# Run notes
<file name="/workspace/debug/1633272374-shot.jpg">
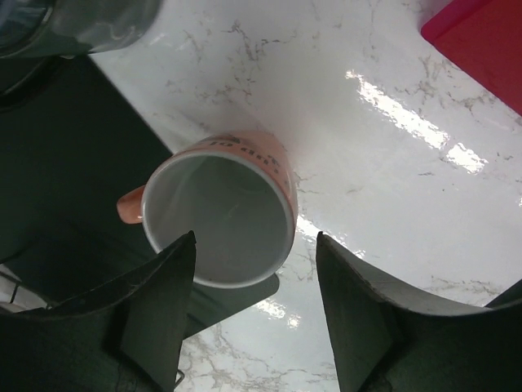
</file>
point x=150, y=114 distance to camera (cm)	21.6
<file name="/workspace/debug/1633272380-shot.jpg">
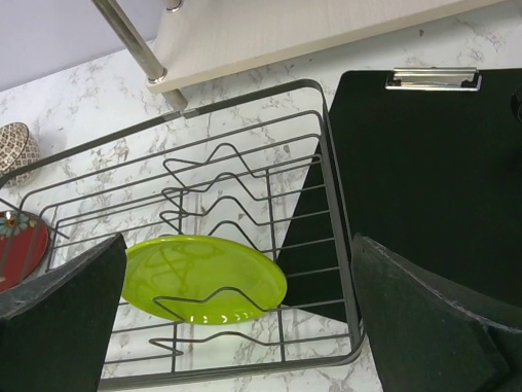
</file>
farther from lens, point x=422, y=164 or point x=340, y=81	point x=340, y=81
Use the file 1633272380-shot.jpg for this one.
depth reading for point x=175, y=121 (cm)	58.7
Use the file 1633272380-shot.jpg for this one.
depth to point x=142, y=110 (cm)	62.9
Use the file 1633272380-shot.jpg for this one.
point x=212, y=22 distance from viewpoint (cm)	56.9
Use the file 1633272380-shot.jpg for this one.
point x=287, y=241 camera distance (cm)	42.6
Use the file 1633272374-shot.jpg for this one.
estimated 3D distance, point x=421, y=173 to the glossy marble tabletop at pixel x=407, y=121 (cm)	3.5
